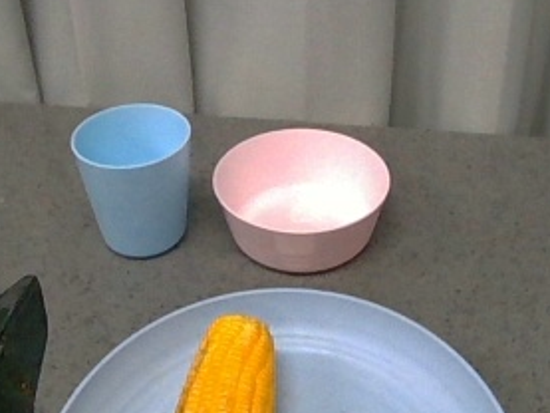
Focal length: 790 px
Estimate how far from the lens the spot at <338, 74> is. Reply in plain English. -> I'd say 65.3 cm.
Out of the spot at <515, 306> and the spot at <197, 0>, which is closer in? Reply in plain English. -> It looks like the spot at <515, 306> is nearer.
What distance is the spot at <149, 74> from the camera at? Reply in plain English. -> 67.9 cm from the camera.
